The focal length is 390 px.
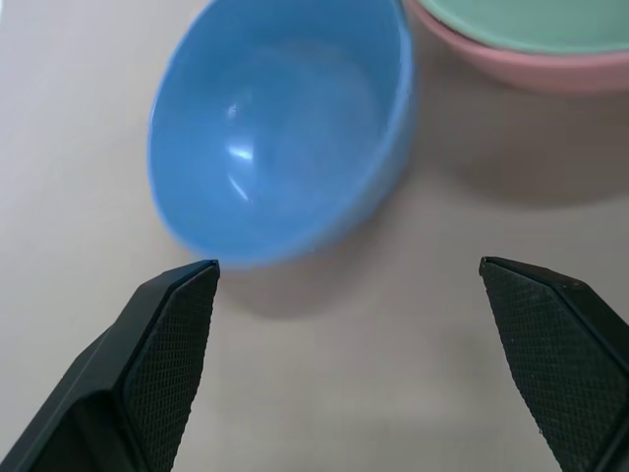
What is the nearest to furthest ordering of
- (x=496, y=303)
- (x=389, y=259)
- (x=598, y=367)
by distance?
(x=598, y=367), (x=496, y=303), (x=389, y=259)

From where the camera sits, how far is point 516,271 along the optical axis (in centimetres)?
8.7

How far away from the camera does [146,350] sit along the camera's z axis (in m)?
0.06

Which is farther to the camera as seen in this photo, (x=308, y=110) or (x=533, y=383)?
(x=308, y=110)

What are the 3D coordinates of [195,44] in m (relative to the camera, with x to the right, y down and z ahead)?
(-0.064, -0.104, 0.208)

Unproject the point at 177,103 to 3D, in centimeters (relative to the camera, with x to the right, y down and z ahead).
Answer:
(-7.5, -7.4, 21.1)

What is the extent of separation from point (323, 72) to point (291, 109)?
2.6 cm

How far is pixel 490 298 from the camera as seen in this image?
98mm

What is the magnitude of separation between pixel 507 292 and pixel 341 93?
14.1 cm

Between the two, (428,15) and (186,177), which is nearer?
(428,15)

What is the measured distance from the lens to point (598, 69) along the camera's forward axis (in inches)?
4.12

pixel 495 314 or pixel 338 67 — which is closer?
pixel 495 314

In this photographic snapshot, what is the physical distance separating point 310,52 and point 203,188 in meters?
0.09

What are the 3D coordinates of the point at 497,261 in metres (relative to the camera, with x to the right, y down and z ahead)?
(0.046, 0.006, 0.096)

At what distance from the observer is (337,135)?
196 millimetres

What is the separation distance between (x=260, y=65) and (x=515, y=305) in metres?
0.19

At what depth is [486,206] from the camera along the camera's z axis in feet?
0.50

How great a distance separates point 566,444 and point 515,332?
23 mm

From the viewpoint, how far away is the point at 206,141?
0.21m

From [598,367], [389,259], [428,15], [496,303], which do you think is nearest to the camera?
[598,367]

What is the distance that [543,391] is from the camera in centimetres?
7.6

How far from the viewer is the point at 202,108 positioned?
21.5 cm
